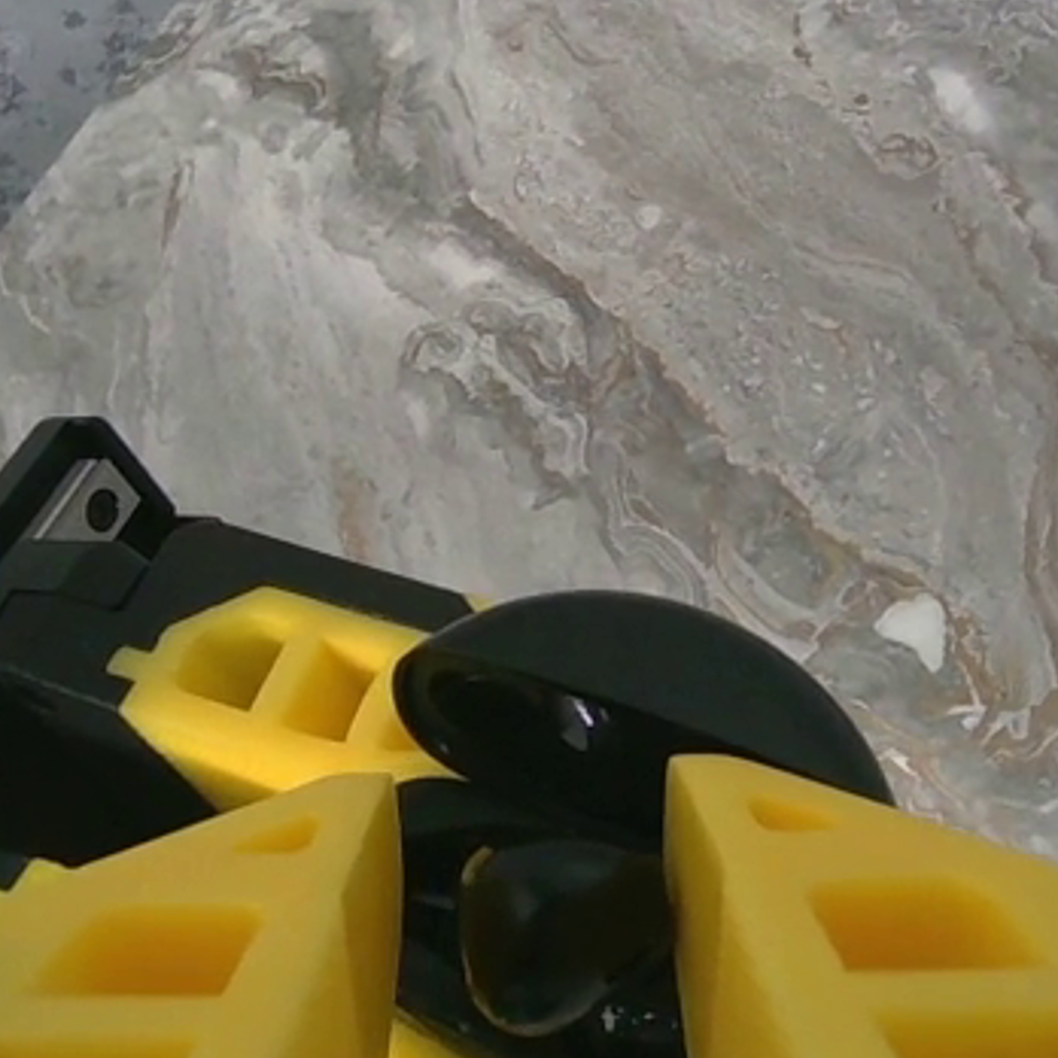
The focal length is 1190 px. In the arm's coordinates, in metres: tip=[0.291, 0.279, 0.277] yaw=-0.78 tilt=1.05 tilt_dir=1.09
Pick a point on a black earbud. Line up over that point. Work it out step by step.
Black earbud: at (560, 931)
Going straight down, the gripper lands at: (542, 822)
Error right in the picture ~ 0.001 m
Error up in the picture ~ -0.008 m
Picture right, in the arm's axes = (cos(yaw), sin(yaw)) = (cos(-0.78), sin(-0.78)) = (0.711, -0.703)
Picture up, in the arm's axes = (-sin(yaw), cos(yaw)) = (0.703, 0.711)
Move = error right * picture right + error up * picture up = 0.001 * (0.711, -0.703) + (-0.008) * (0.703, 0.711) = (-0.005, -0.006) m
Goal = tip + move = (0.291, 0.279) + (-0.005, -0.006) = (0.286, 0.273) m
Distance to move = sqrt((-0.005)**2 + (-0.006)**2) = 0.008 m
Already lined up (within 0.02 m)? 0.008 < 0.02, so yes
